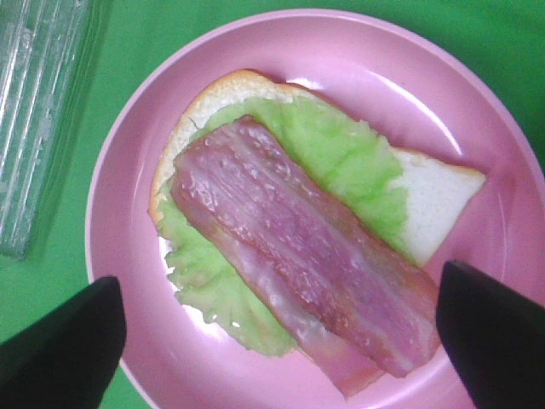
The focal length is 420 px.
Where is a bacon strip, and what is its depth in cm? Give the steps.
Location: (286, 234)
Opposite edges: (194, 141), (418, 365)
Apparent size = sqrt((418 - 194)^2 + (365 - 141)^2) = 317 px
Real size: about 13.6 cm
Distance = focal length * real size / apparent size = 420 * 13.6 / 317 = 18.0 cm
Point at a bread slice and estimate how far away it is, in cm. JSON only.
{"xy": [439, 187], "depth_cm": 17.9}
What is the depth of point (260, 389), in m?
0.219
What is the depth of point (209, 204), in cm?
19.4
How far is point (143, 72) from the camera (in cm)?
23.8
